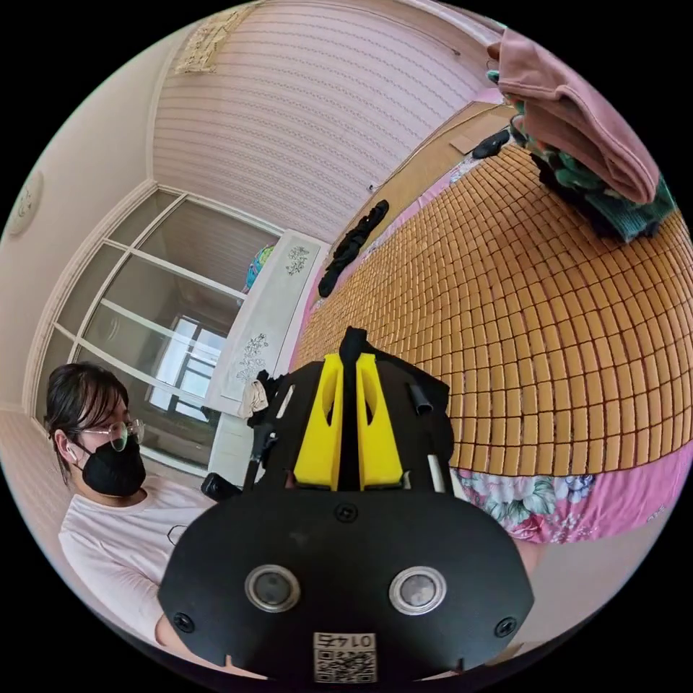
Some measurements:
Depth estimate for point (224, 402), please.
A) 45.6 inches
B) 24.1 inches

A

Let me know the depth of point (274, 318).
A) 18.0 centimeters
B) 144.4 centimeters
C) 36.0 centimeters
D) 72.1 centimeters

B

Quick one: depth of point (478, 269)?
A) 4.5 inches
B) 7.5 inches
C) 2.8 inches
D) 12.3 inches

D

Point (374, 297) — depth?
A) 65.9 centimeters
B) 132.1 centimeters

A

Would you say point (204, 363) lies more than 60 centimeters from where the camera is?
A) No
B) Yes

B

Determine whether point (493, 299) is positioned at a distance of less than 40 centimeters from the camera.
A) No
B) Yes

B

